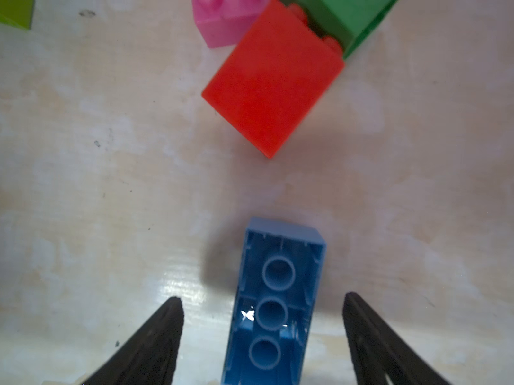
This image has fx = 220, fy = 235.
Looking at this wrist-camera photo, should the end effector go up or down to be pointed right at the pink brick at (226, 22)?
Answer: Up, in its own frame.
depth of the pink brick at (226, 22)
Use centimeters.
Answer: 8.6 centimetres from the camera.
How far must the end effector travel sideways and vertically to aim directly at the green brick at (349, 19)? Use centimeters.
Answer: Move 2.8 centimetres to the right and 10.2 centimetres up.
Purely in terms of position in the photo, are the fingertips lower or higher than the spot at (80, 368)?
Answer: In the photo, the fingertips appear higher than the spot at (80, 368).
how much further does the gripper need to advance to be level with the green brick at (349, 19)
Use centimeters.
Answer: Looks like 2.4 centimetres.
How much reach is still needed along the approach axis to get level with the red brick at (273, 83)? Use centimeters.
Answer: Roughly 1.7 centimetres ahead of the tips.
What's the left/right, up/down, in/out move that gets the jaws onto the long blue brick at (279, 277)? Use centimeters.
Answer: 0.7 centimetres to the right, 1.5 centimetres up and 0.3 centimetres forward in the gripper frame.
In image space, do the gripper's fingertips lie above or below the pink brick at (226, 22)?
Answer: The gripper's fingertips appear below the pink brick at (226, 22) in the frame.
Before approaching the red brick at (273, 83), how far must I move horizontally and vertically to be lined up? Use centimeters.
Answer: 0.3 centimetres to the right and 8.4 centimetres up, then it's aligned.
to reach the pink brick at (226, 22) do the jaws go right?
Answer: no
